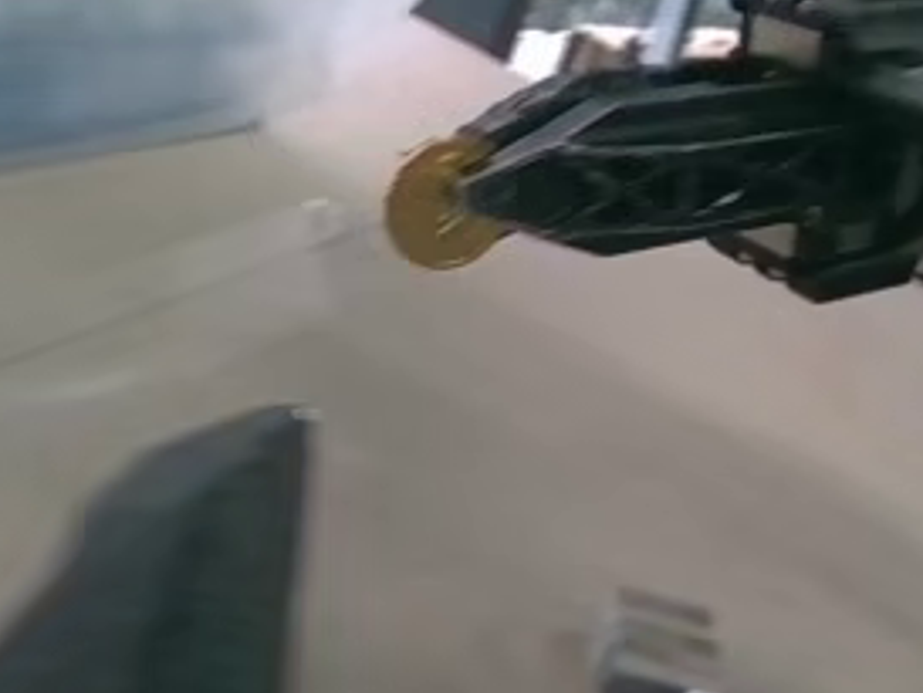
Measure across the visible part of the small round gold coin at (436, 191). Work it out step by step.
Actual size ≈ 2.7 cm
Edge pixels: (423, 145), (458, 269)
Apparent size = sqrt((458 - 423)^2 + (269 - 145)^2) = 129 px
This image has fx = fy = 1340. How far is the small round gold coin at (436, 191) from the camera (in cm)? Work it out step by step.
Distance from the camera = focal length * actual size / apparent size = 1340 * 2.7 / 129 = 28.0 cm
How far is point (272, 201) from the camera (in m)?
0.521
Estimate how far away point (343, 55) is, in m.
0.577
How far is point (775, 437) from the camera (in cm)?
48.4
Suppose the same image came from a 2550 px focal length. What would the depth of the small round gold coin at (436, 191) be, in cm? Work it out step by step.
Distance from the camera = focal length * actual size / apparent size = 2550 * 2.7 / 129 = 53.4 cm
